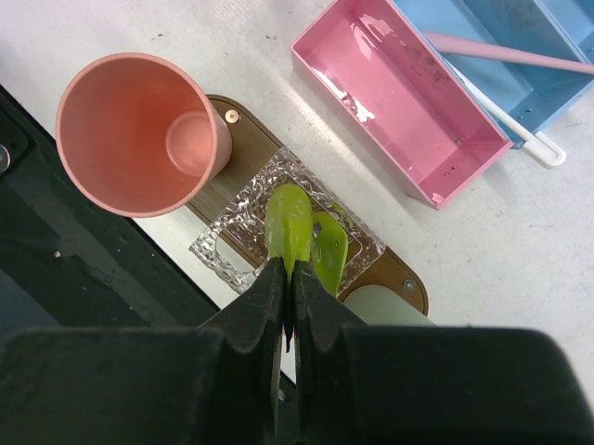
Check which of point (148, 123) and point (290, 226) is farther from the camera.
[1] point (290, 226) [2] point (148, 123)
2
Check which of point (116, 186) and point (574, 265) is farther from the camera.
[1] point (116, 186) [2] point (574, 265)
2
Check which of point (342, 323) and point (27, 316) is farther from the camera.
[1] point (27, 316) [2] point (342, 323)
1
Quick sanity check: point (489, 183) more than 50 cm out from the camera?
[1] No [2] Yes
1
